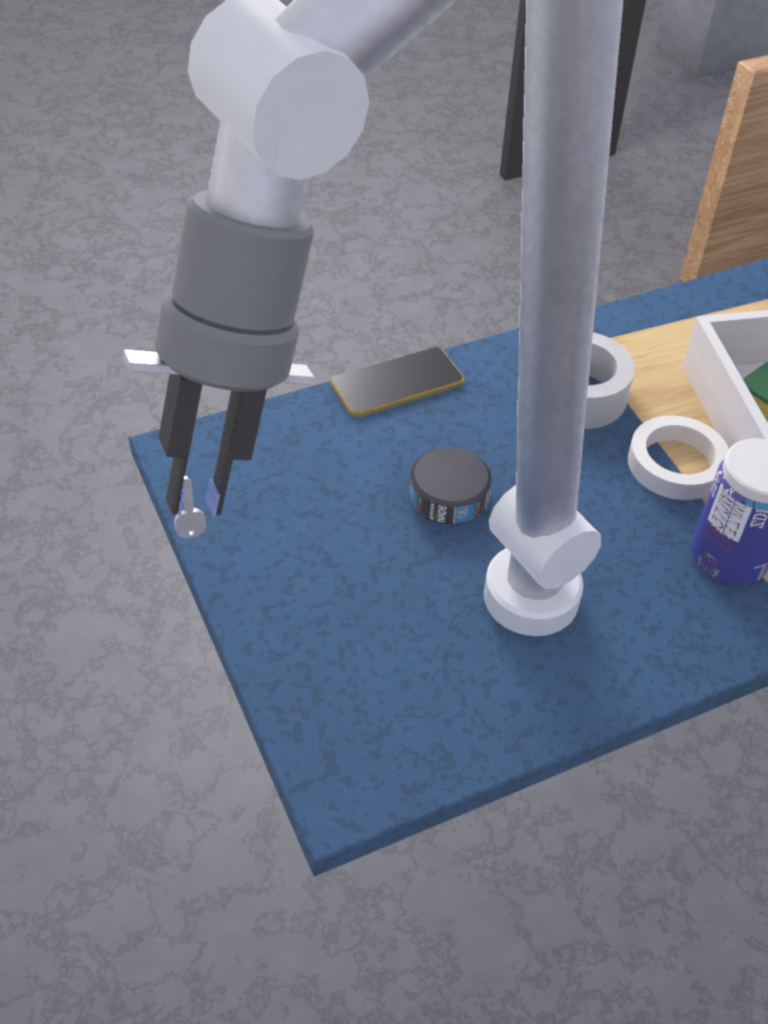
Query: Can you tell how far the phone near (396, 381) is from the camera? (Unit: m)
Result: 1.31 meters
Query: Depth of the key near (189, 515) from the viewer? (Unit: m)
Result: 0.75 meters
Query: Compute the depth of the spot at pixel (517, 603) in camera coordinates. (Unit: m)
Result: 1.06 meters
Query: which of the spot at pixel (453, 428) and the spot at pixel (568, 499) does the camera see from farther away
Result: the spot at pixel (453, 428)
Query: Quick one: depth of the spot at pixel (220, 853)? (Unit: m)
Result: 1.74 meters
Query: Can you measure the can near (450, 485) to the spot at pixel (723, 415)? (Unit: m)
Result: 0.33 meters
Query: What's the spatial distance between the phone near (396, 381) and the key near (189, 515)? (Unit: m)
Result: 0.60 meters
